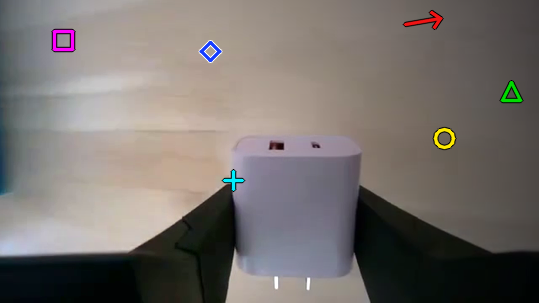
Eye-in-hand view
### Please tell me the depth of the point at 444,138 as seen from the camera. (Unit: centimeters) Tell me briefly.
Looks like 13.6 centimeters.

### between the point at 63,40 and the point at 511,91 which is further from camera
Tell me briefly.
The point at 63,40 lies farther out.

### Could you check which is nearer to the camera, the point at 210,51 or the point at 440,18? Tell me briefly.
The point at 440,18, it seems.

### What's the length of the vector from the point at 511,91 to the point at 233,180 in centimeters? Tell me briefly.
I'd say 13.1 centimeters.

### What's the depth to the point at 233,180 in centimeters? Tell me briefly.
It's roughly 8.9 centimeters from the lens.

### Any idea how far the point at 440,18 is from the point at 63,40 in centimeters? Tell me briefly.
approx 27.0 centimeters

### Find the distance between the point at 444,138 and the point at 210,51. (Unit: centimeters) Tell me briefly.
Best guess: 14.4 centimeters.

